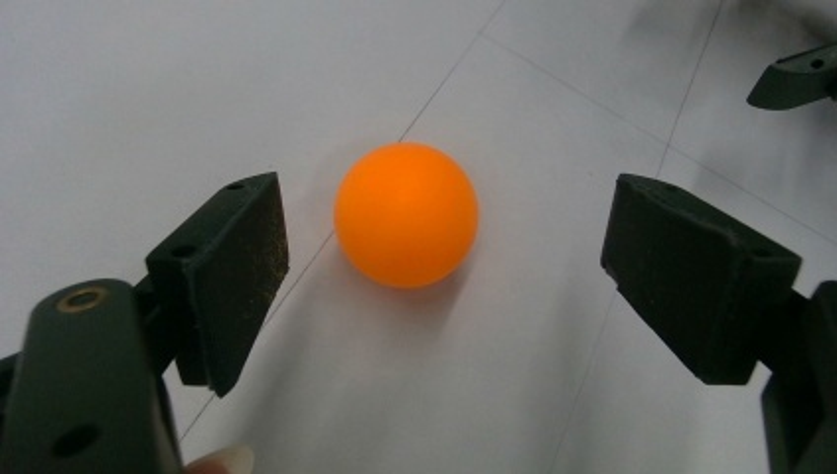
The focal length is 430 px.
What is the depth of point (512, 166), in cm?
16.0
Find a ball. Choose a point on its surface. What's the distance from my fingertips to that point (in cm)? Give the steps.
Where the fingertips would meet: at (437, 218), depth ≈ 10.8 cm
Ball: at (407, 214), depth ≈ 10.3 cm
Ahead = object depth − fingertip depth = 10.3 − 10.8 = -0.5 cm
Right of the fingertips ≈ -0.7 cm
Down from the fingertips ≈ -0.1 cm
Distance = √(ahead² + right² + down²) = √((-0.5)² + (-0.7)² + (-0.1)²) = 0.9 cm
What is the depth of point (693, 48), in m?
0.206
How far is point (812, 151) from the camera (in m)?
0.194
